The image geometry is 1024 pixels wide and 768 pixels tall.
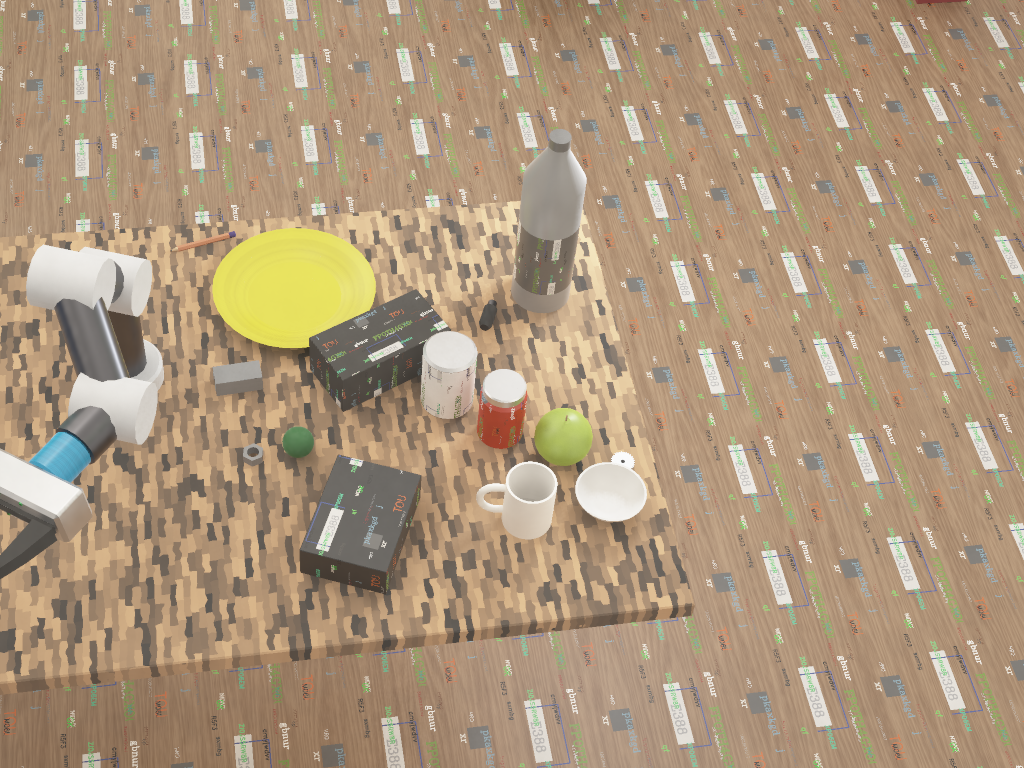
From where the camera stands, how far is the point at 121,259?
211.6 cm

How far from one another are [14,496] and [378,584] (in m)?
0.474

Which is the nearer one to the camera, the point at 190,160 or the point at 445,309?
the point at 445,309

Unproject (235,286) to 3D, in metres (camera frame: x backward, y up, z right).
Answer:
(-2.404, 0.143, -0.405)

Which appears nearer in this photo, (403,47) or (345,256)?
(345,256)

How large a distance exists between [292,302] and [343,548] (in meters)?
0.470

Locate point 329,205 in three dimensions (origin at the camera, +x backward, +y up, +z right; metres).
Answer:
(-3.534, 0.384, -0.393)

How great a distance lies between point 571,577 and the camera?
214.4cm

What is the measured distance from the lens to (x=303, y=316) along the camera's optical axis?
7.828ft

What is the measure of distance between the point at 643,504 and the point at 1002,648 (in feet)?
3.577

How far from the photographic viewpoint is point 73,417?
1928mm

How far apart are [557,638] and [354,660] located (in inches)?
14.14

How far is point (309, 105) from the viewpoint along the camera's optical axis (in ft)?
12.234

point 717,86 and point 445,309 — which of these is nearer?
point 445,309

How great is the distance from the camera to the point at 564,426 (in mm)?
2208

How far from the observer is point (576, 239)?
2.344 metres

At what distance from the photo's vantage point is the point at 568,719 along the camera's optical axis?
2.806m
